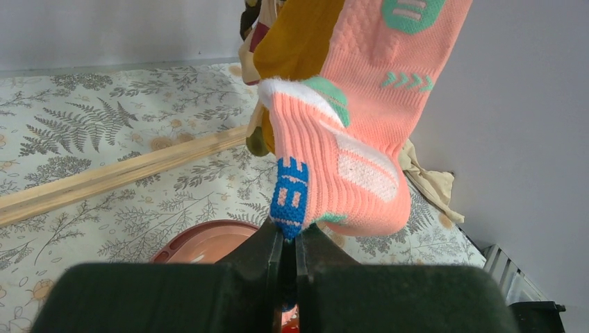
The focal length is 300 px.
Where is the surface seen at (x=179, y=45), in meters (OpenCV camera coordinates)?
(-0.237, -0.252, 0.601)

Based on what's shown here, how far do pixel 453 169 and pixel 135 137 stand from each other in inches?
27.95

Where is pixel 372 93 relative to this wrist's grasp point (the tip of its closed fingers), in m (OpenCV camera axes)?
(0.048, -0.065, 0.030)

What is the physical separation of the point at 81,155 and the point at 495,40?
783mm

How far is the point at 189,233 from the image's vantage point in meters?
0.226

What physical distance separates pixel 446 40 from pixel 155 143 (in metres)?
0.430

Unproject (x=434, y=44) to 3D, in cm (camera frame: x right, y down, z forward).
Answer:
(8.0, -7.3, 17.1)

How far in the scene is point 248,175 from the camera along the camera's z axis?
51.4 centimetres

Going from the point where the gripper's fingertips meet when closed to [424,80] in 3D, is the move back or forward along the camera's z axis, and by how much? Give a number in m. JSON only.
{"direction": "forward", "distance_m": 0.025}

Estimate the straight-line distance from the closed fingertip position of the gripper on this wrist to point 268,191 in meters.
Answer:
0.368

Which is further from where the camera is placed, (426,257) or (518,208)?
(518,208)

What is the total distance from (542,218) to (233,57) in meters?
0.796

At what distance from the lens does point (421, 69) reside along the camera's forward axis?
0.174m

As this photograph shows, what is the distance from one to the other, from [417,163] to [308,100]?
0.669 meters

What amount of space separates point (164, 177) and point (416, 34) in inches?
15.22

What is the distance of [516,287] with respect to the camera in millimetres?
659

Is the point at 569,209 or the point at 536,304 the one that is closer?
the point at 536,304

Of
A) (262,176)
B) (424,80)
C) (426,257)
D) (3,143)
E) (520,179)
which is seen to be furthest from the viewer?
(520,179)

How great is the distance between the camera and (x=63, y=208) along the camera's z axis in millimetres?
355

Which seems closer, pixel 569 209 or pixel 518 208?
pixel 569 209

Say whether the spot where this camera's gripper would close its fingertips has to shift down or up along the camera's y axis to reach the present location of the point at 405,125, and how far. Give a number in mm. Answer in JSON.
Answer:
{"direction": "up", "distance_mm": 44}

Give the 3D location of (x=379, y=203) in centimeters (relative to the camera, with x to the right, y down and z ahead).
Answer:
(3.7, 1.5, 13.3)

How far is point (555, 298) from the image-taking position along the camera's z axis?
26.94 inches

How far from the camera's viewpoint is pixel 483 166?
27.60 inches

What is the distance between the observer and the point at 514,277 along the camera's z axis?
681 millimetres

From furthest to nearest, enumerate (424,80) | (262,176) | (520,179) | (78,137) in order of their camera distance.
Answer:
(520,179) > (262,176) > (78,137) > (424,80)

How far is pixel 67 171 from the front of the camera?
382 millimetres
